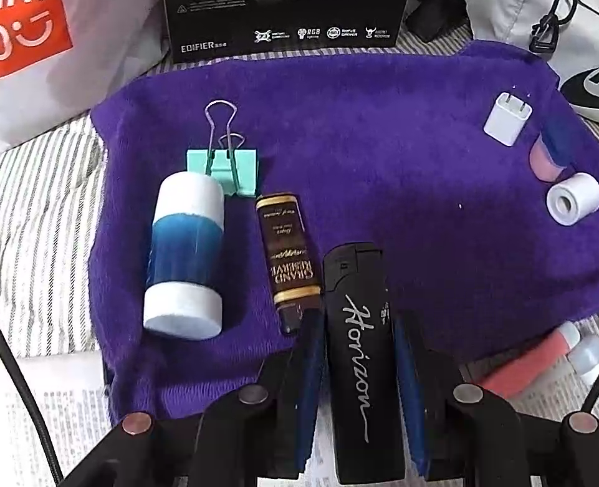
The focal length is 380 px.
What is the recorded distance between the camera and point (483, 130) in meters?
0.257

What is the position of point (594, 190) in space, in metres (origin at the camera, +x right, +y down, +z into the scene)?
(0.193, -0.033, 0.195)

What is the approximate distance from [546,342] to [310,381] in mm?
143

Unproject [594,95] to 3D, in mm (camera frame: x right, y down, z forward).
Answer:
(263, -134, 251)

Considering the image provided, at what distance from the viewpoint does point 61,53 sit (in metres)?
0.192

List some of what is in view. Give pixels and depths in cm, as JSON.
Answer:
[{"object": "brown-and-gold lighter", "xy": [288, 262], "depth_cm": 18.6}]

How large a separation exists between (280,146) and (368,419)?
0.593 feet

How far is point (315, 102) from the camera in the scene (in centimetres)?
25.4

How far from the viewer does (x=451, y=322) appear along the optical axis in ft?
0.589

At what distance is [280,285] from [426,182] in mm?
116

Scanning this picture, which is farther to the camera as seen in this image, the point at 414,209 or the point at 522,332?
the point at 414,209

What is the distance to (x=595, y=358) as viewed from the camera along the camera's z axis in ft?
0.507

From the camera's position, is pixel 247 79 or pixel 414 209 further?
pixel 247 79

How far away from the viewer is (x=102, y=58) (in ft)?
0.758

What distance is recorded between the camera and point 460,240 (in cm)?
20.5

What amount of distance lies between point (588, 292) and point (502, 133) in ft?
0.471

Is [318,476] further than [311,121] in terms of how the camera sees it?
No

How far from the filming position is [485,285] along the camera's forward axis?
190 mm
